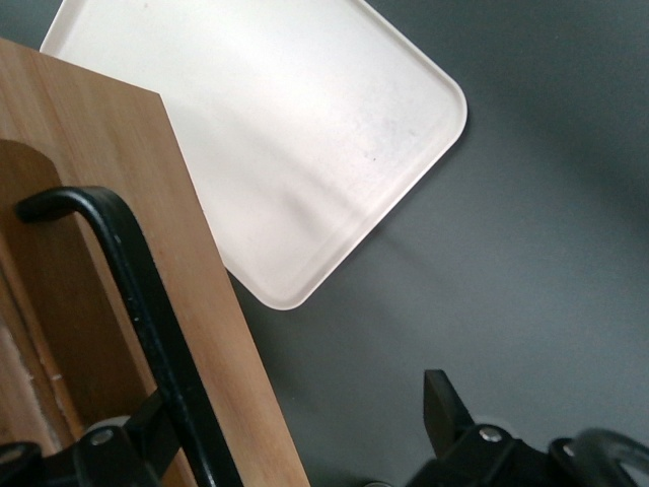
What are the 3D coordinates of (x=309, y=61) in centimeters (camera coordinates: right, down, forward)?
(-1.8, -16.4, 35.0)

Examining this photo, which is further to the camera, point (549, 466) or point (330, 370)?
point (330, 370)

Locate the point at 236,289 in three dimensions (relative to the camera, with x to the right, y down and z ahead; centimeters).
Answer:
(-9.8, 4.8, 41.3)

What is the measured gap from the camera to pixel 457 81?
12.75 inches

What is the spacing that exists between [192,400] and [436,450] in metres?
0.075

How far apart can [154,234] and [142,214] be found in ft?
0.033

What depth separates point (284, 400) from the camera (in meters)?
0.425

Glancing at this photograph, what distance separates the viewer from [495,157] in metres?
0.328

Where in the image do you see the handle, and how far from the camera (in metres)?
(142, 294), 0.109 metres

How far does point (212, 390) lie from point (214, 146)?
275 mm

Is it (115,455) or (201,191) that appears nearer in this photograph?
(115,455)

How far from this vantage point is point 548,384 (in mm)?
352

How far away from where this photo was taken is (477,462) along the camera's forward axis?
0.282ft

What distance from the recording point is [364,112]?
34.7cm

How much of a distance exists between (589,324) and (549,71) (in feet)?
0.702

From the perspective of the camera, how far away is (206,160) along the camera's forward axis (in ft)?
1.286

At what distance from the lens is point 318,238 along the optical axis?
37.8 cm
